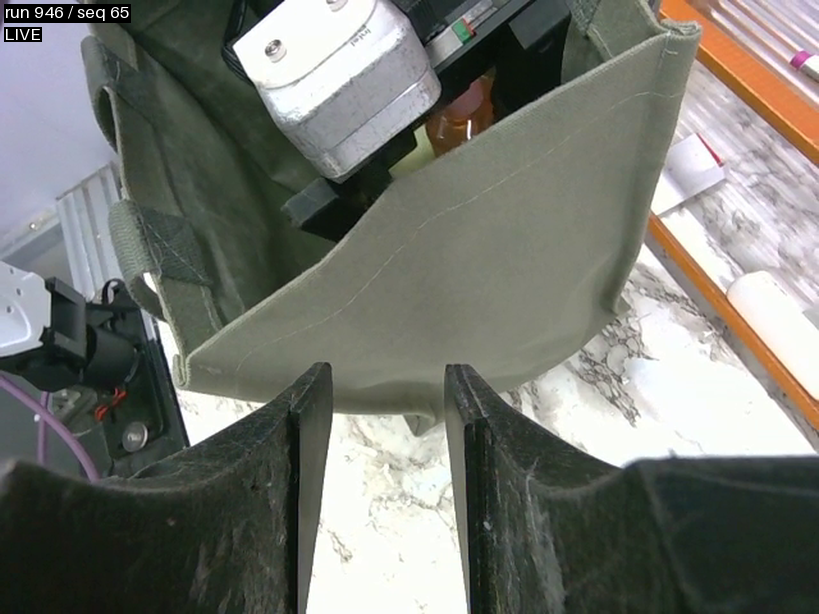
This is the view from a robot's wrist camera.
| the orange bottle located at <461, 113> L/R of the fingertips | right |
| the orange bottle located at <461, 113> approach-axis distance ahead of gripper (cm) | 21.7 |
